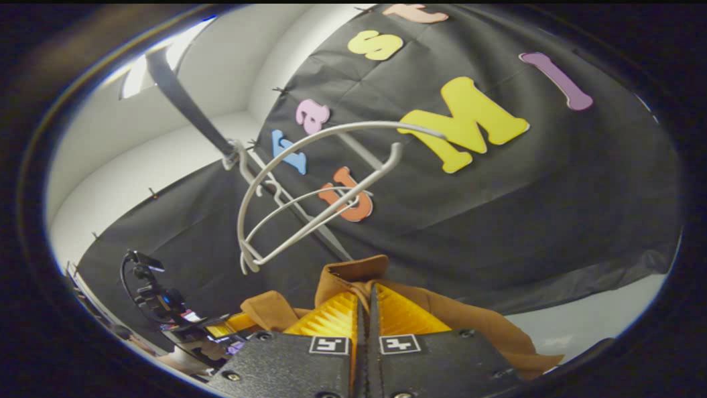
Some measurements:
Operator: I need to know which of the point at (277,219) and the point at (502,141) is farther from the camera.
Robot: the point at (277,219)
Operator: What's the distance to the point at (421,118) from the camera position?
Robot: 59.0 centimeters
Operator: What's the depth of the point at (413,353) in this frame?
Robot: 5.1 centimeters
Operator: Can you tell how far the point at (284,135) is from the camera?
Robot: 95.7 centimeters
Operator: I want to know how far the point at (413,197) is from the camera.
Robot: 79.3 centimeters
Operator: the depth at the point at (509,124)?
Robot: 39.3 centimeters
